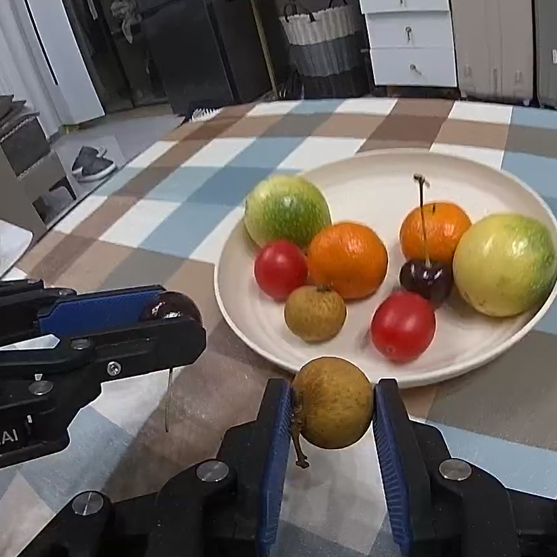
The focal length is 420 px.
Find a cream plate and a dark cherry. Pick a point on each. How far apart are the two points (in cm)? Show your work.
Cream plate: pixel (369, 187), depth ≈ 30.4 cm
Dark cherry: pixel (425, 279), depth ≈ 20.2 cm
Offset in the image plane ≈ 7.4 cm
Depth offset = 30.4 - 20.2 = 10.2 cm
Distance = √(offset in the image plane² + depth offset²) = √(7.4² + 10.2²) = 12.6 cm
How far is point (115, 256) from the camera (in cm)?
33.3
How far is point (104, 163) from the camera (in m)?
2.016
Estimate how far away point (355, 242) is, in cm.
20.8
